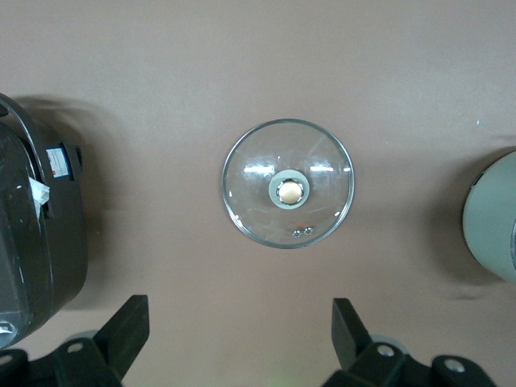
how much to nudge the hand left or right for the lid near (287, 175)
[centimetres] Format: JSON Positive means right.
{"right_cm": 5.5}
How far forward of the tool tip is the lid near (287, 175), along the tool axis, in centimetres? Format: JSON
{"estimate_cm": 37.7}
